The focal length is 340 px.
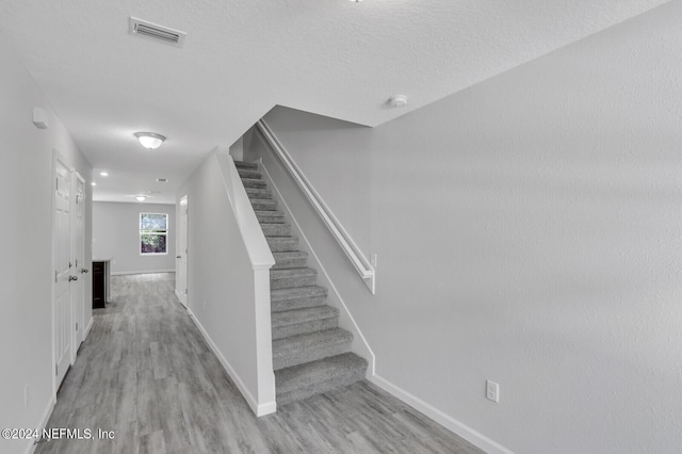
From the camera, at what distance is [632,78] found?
150 centimetres

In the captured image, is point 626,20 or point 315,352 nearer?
point 626,20

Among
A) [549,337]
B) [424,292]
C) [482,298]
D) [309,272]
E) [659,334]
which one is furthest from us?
[309,272]

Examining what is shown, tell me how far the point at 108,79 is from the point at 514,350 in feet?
9.34

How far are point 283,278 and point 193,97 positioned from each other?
1988mm

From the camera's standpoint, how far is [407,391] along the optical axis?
8.73 feet

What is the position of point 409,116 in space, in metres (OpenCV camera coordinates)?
(0.53, -0.85, 2.62)

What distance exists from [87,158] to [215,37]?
369 cm

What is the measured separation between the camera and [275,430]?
2.32 meters

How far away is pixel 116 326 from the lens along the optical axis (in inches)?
192

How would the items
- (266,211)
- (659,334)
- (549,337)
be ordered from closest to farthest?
(659,334), (549,337), (266,211)

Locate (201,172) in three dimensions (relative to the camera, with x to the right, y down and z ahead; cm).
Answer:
(-181, -71, 445)

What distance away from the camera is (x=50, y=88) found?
2.19 meters

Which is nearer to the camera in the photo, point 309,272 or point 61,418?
point 61,418

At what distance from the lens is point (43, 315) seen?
7.50ft

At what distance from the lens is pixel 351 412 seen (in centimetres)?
254

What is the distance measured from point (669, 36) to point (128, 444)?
353 cm

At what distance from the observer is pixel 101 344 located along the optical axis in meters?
4.09

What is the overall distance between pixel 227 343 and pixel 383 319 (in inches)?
60.4

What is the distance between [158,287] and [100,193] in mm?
2725

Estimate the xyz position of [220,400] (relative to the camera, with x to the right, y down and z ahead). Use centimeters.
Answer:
(-97, 138, 273)

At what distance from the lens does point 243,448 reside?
2.13 m

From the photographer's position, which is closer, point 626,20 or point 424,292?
point 626,20
